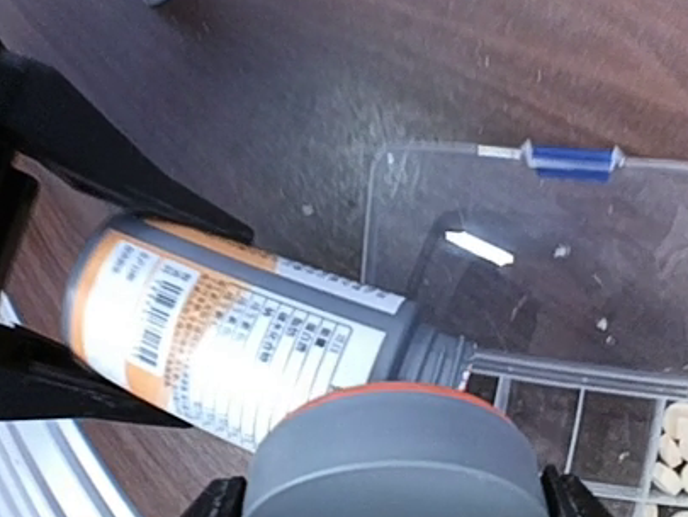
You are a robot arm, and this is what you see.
point (x=410, y=359) range from camera	12.7 cm
which nearer point (x=196, y=512) or point (x=118, y=432)	point (x=196, y=512)
point (x=133, y=45) depth	31.3 cm
measured depth of point (x=350, y=213)	22.4 cm
point (x=439, y=318) range from camera	19.8 cm
point (x=196, y=512) ↔ point (x=133, y=45) distance	30.1 cm
